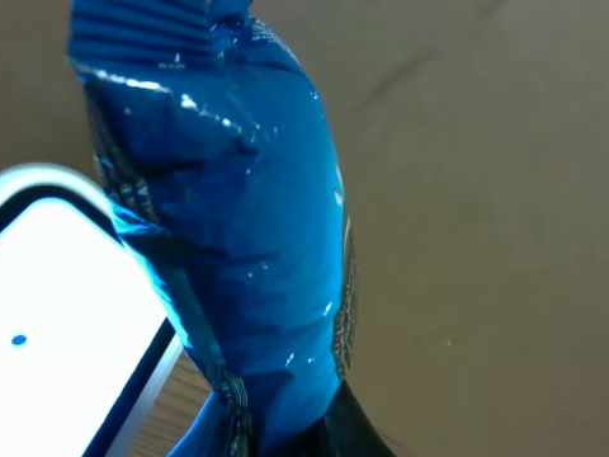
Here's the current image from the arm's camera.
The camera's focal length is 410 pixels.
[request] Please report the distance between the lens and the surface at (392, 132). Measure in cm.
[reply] 21.0 cm
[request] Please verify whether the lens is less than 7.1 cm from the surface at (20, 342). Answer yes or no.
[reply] No
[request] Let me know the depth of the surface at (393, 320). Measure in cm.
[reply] 31.1 cm
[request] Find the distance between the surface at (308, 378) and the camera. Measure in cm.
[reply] 6.6 cm
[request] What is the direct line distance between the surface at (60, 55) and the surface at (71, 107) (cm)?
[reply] 2.5 cm
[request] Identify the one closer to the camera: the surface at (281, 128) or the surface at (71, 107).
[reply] The surface at (281, 128)
